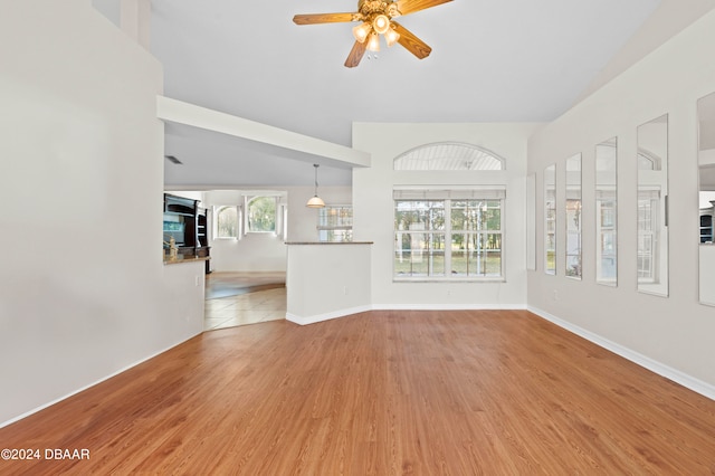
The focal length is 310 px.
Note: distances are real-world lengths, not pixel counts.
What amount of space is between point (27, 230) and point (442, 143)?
200 inches

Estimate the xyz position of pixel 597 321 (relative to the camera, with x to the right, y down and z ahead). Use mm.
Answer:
(2710, 941, 3543)

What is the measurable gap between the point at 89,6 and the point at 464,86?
4.21 meters

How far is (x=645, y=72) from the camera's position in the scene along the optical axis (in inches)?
116

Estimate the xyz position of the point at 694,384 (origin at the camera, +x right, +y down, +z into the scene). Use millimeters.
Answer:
(2610, 1138, 2428)

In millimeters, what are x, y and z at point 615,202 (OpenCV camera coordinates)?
(2744, -375, 3338)

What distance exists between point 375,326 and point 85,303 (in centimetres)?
301

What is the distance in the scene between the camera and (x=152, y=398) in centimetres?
227

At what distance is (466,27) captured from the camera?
3.72m

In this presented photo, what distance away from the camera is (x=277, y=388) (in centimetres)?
243

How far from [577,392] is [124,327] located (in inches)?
148

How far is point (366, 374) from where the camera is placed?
267cm

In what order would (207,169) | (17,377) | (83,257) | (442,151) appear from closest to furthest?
(17,377) → (83,257) → (442,151) → (207,169)

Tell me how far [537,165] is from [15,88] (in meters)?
5.77

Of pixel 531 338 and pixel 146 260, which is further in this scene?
pixel 531 338

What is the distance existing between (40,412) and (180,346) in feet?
4.26

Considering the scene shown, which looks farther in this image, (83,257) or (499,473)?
(83,257)

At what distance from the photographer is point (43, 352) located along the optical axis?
2139 millimetres

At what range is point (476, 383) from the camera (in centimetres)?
249

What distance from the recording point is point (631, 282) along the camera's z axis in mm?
3105

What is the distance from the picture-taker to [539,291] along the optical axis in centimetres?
483

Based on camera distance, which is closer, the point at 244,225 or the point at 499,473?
the point at 499,473

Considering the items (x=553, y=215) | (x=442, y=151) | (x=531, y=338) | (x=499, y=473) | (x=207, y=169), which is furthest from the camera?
(x=207, y=169)
